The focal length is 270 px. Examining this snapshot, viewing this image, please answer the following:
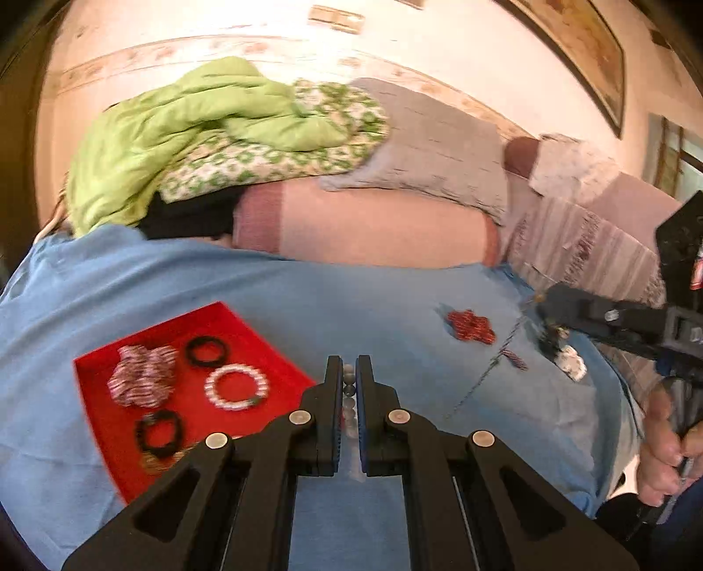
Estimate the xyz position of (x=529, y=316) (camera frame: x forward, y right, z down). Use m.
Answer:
(0.596, 0.473, 0.061)

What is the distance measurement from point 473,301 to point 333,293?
0.349m

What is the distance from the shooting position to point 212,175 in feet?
1.596

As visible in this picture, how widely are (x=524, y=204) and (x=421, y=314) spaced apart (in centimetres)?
64.4

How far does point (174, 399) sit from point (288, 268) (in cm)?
36.9

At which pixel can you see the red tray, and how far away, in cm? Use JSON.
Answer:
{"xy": [246, 343], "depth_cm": 33.9}

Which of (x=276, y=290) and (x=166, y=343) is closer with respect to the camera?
(x=166, y=343)

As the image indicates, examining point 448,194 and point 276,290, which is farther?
point 448,194

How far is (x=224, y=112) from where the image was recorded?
450mm

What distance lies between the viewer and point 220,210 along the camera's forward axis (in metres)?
0.561

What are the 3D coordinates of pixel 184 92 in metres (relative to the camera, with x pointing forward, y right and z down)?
(0.417, -0.393, -0.480)

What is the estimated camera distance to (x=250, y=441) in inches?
2.79

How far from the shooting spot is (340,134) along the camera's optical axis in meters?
0.527

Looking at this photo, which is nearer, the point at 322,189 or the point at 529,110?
the point at 322,189

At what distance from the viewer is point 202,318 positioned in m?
0.334

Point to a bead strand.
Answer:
[348, 387]

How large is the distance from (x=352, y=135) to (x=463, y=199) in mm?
384

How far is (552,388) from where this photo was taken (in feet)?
1.251

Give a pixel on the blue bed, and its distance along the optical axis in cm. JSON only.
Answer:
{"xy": [374, 307], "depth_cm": 49.6}

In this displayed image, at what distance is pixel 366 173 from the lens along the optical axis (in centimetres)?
59.6
